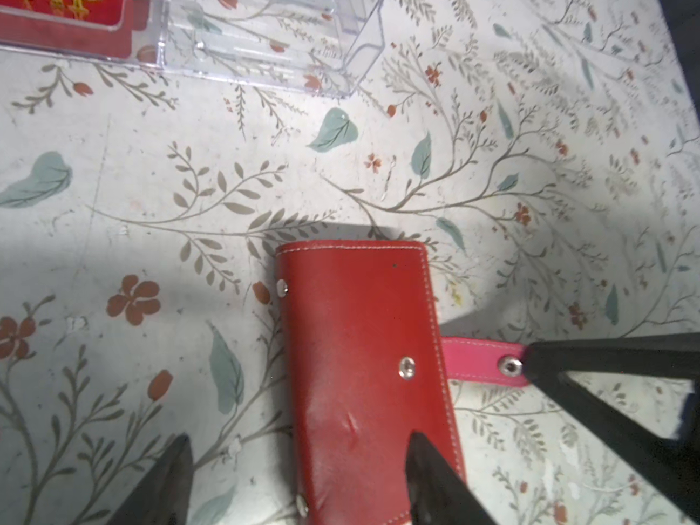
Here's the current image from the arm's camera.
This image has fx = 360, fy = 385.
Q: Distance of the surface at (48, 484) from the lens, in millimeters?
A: 99 mm.
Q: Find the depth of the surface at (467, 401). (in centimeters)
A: 20.2 cm.
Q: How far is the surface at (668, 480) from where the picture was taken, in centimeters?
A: 15.7 cm.
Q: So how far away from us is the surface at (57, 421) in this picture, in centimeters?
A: 10.2 cm.
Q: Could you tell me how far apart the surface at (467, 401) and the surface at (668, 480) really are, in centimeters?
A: 7.3 cm.
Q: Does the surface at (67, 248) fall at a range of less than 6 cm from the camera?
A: No.
